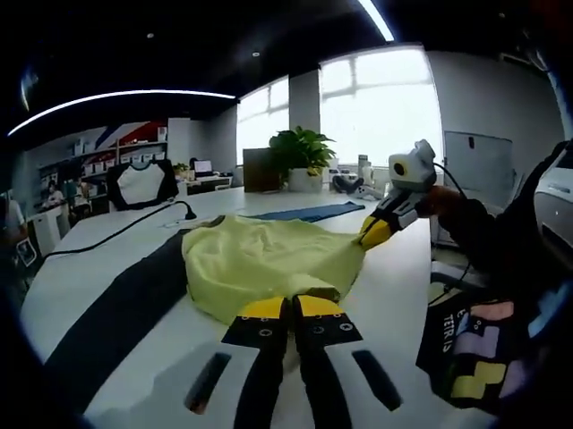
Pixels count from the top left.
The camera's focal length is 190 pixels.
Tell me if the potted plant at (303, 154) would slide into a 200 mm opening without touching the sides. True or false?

false

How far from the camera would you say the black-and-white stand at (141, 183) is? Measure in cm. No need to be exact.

I'd estimate 84 cm.

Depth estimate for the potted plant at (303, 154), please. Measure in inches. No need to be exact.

I'd say 37 in.

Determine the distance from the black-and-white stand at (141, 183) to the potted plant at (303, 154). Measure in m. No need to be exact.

About 0.97 m, straight-line.

